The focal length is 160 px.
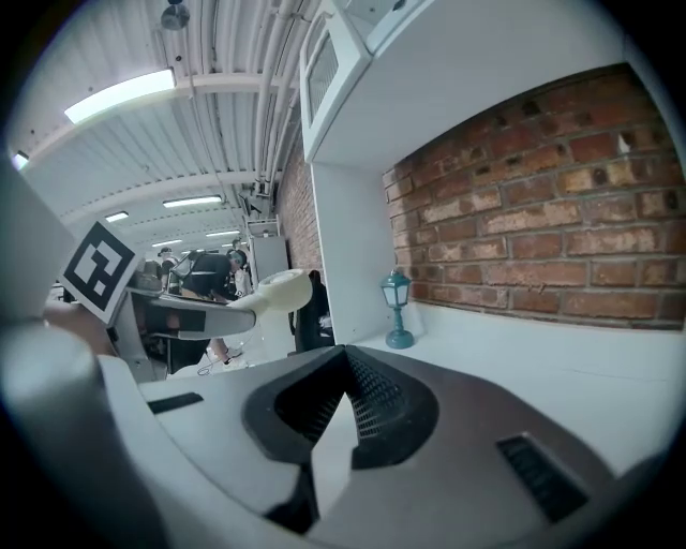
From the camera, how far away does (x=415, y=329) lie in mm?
456

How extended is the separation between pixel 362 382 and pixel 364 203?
470 millimetres

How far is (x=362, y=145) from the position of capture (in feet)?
1.17

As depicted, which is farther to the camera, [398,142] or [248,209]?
[248,209]

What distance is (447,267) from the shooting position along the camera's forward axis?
43.2 centimetres

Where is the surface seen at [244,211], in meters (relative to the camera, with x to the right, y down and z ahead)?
(-2.475, -1.441, 3.616)

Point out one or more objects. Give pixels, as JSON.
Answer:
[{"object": "fan", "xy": [269, 291]}]

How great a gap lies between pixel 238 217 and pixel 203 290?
3.19 meters

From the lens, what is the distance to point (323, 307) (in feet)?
2.86

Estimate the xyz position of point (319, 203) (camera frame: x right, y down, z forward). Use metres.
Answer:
(-0.061, -0.172, 0.407)

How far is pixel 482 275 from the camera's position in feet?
1.12

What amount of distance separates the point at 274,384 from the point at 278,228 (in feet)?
11.72

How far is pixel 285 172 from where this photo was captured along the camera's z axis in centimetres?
232.9

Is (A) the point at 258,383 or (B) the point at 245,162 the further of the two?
(B) the point at 245,162

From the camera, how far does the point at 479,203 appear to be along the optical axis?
320 mm

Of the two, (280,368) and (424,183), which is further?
(424,183)

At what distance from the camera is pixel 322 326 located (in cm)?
84.6

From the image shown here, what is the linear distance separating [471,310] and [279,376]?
495mm
